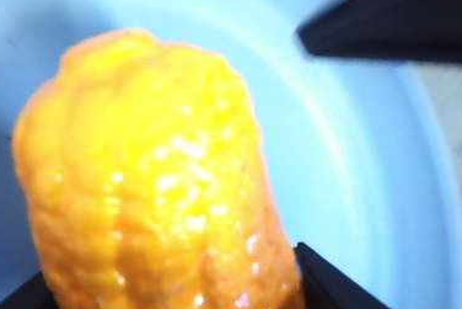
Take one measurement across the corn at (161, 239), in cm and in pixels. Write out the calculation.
True span ≈ 3.9 cm
Edges: (43, 272), (274, 208)
Span in the image = √((274 − 43)² + (272 − 208)²) = 240 px
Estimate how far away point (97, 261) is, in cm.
8.2
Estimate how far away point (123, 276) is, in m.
0.082
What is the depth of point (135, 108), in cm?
8.1
